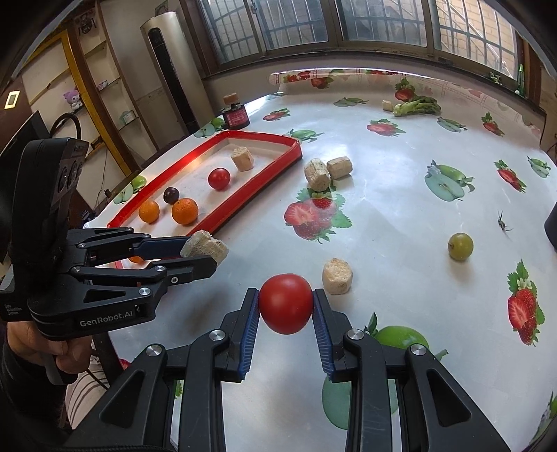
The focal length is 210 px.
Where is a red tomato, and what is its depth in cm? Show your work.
Pixel: (285, 295)
Edges: (285, 273), (285, 334)
Span in the image = 334 - 273 = 61 px
True span ≈ 3.3 cm
Depth = focal length * true span / span in the image = 210 * 3.3 / 61 = 11.4 cm
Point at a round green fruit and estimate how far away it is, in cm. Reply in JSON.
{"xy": [461, 245], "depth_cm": 14.5}
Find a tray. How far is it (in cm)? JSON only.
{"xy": [182, 175], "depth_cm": 36.3}
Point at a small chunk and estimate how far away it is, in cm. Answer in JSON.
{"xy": [240, 156], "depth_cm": 29.2}
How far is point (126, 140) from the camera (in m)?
1.471
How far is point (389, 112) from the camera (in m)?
0.384
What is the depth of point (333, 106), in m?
0.447
